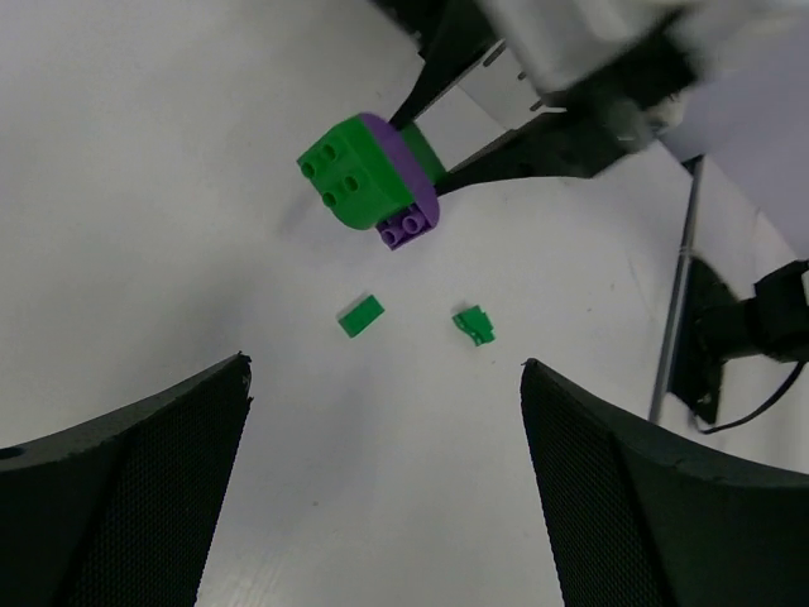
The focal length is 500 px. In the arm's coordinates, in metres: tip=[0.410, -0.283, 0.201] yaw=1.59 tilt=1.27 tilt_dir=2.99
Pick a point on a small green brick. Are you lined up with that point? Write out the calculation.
Small green brick: pixel (369, 309)
Spot straight below the gripper: (245, 423)
Gap right in the picture ≈ 0.078 m
Gap up in the picture ≈ 0.086 m
Picture right, in the arm's axes = (cos(yaw), sin(yaw)) = (cos(1.59), sin(1.59)) = (-0.019, 1.000)
Picture up, in the arm's axes = (-sin(yaw), cos(yaw)) = (-1.000, -0.019)
Move = gap right · picture right + gap up · picture up = 0.078 · (-0.019, 1.000) + 0.086 · (-1.000, -0.019) = (-0.087, 0.076) m
New position = tip + move = (0.410, -0.283) + (-0.087, 0.076) = (0.323, -0.207) m
Distance to move = √((-0.087)² + 0.076²) = 0.116 m
Lined up (within 0.02 m)? 0.116 ≥ 0.02, so no
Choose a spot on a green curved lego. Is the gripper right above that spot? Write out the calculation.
Green curved lego: pixel (355, 180)
Spot straight below the gripper: (245, 423)
Gap right in the picture ≈ 0.007 m
Gap up in the picture ≈ 0.093 m
Picture right, in the arm's axes = (cos(yaw), sin(yaw)) = (cos(1.59), sin(1.59)) = (-0.019, 1.000)
Picture up, in the arm's axes = (-sin(yaw), cos(yaw)) = (-1.000, -0.019)
Move = gap right · picture right + gap up · picture up = 0.007 · (-0.019, 1.000) + 0.093 · (-1.000, -0.019) = (-0.093, 0.005) m
New position = tip + move = (0.410, -0.283) + (-0.093, 0.005) = (0.317, -0.278) m
Distance to move = √((-0.093)² + 0.005²) = 0.093 m
Lined up (within 0.02 m)? 0.093 ≥ 0.02, so no
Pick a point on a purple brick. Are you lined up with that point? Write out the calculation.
Purple brick: pixel (417, 220)
Spot straight below the gripper: (245, 423)
Gap right in the picture ≈ 0.041 m
Gap up in the picture ≈ 0.084 m
Picture right, in the arm's axes = (cos(yaw), sin(yaw)) = (cos(1.59), sin(1.59)) = (-0.019, 1.000)
Picture up, in the arm's axes = (-sin(yaw), cos(yaw)) = (-1.000, -0.019)
Move = gap right · picture right + gap up · picture up = 0.041 · (-0.019, 1.000) + 0.084 · (-1.000, -0.019) = (-0.085, 0.039) m
New position = tip + move = (0.410, -0.283) + (-0.085, 0.039) = (0.325, -0.244) m
Distance to move = √((-0.085)² + 0.039²) = 0.094 m
Lined up (within 0.02 m)? 0.094 ≥ 0.02, so no
